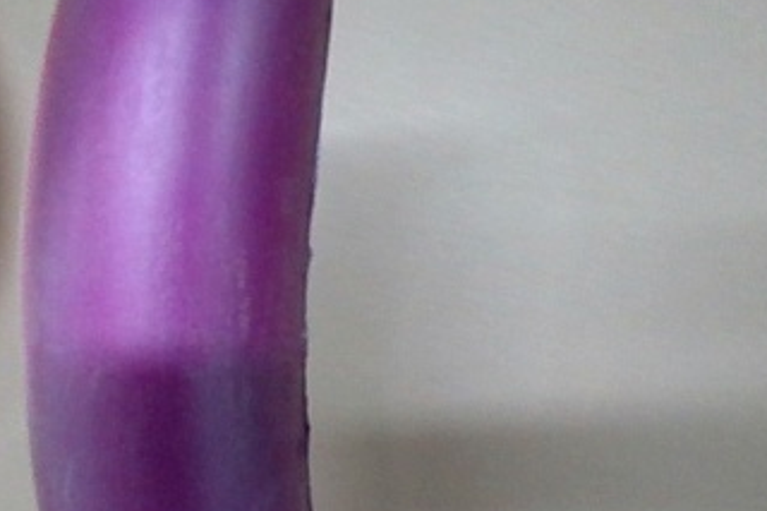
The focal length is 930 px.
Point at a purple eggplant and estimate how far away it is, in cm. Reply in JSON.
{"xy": [188, 56], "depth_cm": 8.5}
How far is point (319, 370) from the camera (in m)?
0.292
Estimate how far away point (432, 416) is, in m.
0.289
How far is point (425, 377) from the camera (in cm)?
28.9
